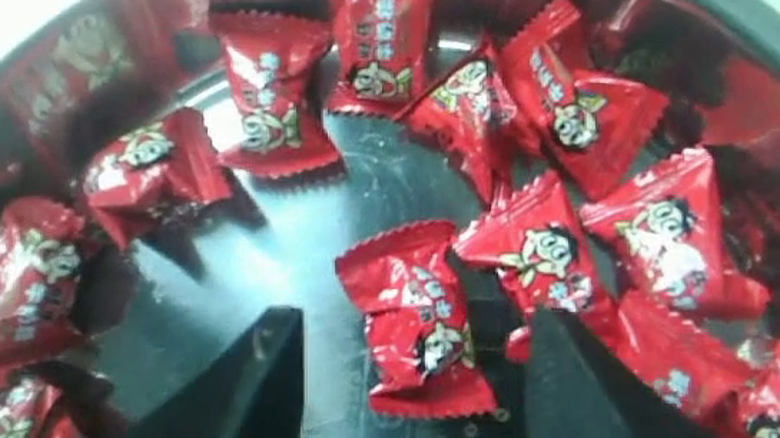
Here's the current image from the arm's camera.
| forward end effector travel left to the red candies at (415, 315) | 3.1 cm |
